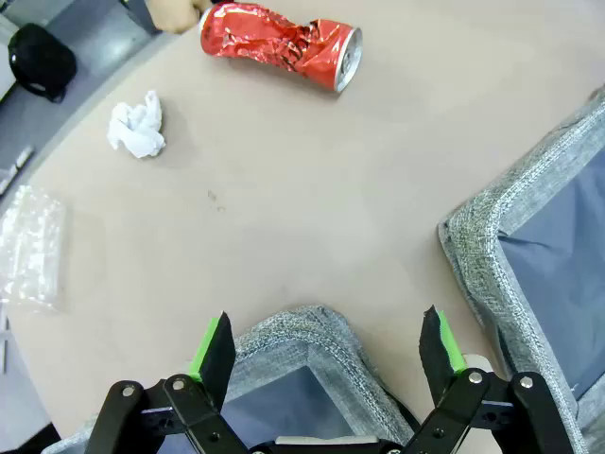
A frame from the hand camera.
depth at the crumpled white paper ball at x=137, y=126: 26.5 centimetres
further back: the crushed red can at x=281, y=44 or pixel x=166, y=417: the crushed red can at x=281, y=44
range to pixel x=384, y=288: 23.4 centimetres
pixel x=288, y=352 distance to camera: 22.8 centimetres
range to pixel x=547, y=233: 20.9 centimetres
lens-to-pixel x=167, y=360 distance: 25.5 centimetres
